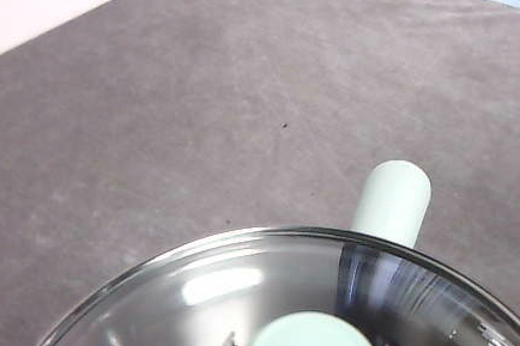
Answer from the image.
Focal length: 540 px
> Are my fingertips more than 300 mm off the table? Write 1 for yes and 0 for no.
0
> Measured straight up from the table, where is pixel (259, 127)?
Roughly 0 mm
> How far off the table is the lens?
Roughly 284 mm
